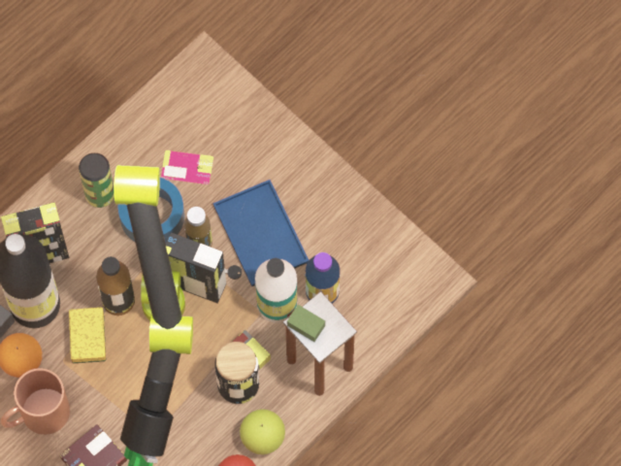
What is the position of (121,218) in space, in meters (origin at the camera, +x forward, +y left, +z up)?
(4.360, 0.327, 0.024)

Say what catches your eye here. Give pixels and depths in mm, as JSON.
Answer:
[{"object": "mug", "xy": [39, 403], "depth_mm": 4291}, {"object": "box", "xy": [197, 267], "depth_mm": 4213}]

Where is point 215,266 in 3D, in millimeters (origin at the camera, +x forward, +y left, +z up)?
(4202, 158, -56)

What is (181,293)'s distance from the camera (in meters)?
4.327

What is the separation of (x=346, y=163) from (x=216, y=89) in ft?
0.891

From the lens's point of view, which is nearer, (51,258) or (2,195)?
(51,258)

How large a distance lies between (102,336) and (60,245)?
0.172 meters

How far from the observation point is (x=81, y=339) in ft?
14.124

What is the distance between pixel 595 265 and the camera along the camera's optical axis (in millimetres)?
5308

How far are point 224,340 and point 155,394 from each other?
53.7cm

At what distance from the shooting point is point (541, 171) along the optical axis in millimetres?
5382

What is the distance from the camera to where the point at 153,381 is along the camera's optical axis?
3.806 m

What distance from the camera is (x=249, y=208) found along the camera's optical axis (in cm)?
441.5

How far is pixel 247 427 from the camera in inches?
165.89

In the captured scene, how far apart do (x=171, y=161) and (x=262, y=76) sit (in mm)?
1043

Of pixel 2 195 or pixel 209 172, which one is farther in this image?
pixel 2 195

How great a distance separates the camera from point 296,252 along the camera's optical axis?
172.67 inches
